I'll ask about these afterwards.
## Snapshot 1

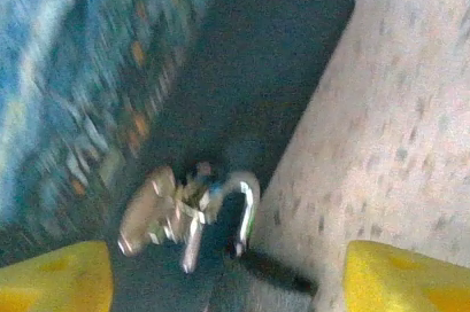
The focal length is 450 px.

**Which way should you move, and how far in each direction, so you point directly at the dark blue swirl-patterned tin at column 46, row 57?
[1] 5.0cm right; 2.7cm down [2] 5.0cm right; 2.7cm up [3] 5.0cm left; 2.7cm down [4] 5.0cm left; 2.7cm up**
4

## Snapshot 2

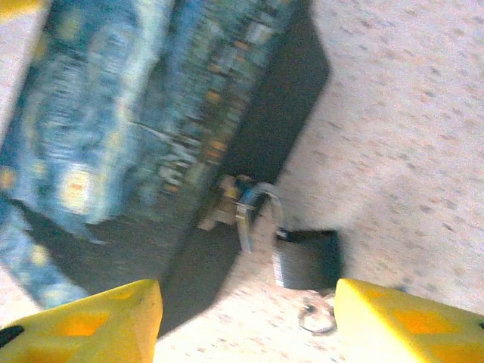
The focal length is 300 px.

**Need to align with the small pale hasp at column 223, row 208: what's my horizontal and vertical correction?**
1.0cm left; 0.9cm up.

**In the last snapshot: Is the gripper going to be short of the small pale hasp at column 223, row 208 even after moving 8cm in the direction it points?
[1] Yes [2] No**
2

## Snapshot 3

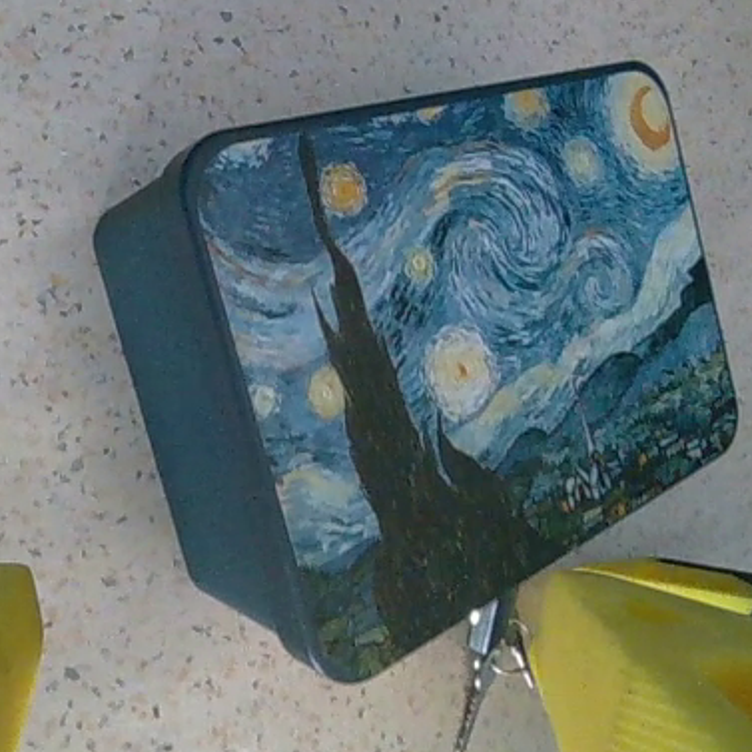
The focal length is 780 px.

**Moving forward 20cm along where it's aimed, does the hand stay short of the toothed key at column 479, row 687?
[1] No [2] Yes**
1

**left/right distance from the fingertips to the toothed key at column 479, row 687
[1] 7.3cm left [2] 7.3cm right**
2

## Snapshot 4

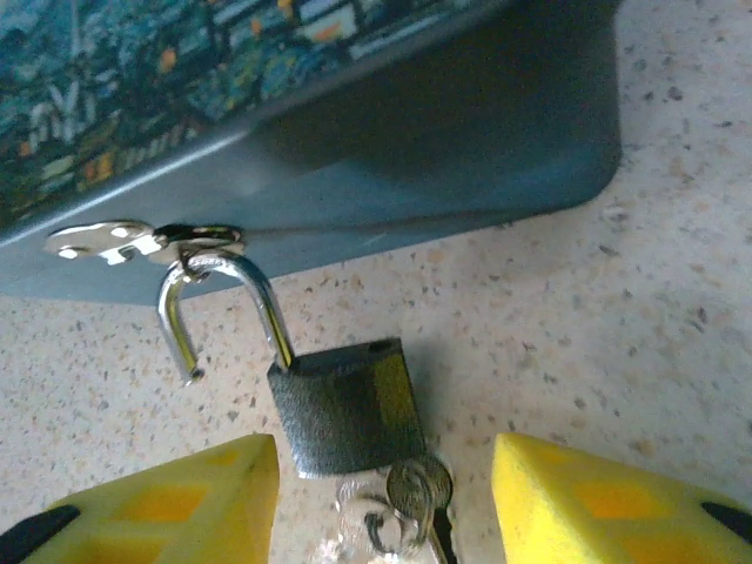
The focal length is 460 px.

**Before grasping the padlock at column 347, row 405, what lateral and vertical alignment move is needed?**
0.8cm left; 0.4cm up.

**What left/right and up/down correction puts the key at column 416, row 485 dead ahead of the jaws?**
0.8cm right; 1.9cm down.

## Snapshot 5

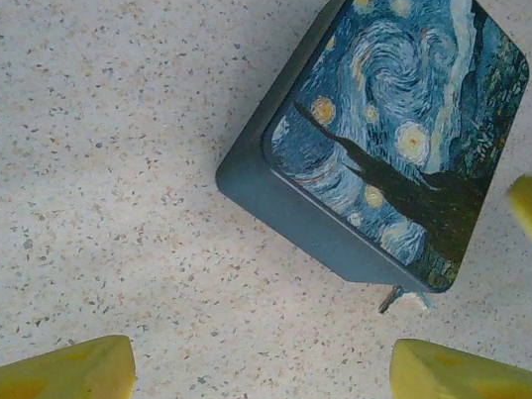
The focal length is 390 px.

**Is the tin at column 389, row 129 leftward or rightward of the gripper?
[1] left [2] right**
2

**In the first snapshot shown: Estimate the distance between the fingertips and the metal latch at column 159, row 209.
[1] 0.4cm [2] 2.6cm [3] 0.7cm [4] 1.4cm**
2

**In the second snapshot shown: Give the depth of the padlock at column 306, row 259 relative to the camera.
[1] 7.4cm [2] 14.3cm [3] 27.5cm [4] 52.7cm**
2

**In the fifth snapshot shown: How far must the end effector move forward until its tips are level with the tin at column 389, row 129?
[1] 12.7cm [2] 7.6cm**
1

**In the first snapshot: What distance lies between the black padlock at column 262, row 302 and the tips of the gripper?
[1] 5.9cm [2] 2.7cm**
1

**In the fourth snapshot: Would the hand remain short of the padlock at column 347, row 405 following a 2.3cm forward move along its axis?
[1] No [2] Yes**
1

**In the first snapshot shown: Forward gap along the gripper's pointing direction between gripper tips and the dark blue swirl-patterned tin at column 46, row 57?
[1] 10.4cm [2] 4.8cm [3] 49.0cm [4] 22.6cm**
2

